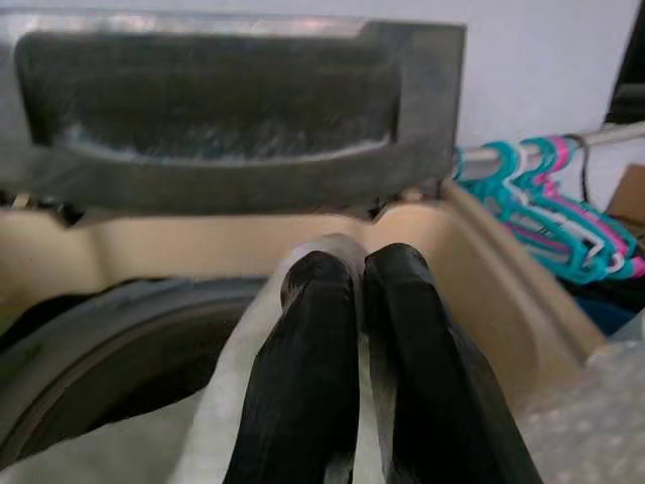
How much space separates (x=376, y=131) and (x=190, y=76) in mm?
188

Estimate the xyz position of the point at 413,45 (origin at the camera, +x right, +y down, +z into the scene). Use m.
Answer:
(0.085, -0.181, 0.387)

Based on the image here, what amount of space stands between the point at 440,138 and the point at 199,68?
250mm

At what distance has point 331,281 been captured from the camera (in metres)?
0.075

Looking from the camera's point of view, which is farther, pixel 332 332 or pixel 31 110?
pixel 31 110

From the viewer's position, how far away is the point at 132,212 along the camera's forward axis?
0.427 m

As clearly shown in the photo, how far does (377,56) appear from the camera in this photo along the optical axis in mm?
391

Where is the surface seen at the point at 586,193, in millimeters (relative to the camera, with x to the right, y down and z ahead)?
(360, -61, 564)

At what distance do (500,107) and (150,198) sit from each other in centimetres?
43.9

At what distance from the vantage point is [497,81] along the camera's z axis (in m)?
0.518

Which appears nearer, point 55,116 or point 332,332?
point 332,332

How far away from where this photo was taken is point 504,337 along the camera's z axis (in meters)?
0.317

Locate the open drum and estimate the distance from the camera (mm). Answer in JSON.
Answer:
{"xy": [110, 342], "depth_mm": 432}

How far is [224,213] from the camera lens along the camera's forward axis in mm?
437

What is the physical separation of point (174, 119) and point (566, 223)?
0.436 meters

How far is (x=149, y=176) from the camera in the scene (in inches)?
16.20

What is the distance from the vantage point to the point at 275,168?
42.2cm

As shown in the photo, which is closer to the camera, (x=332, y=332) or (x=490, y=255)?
(x=332, y=332)
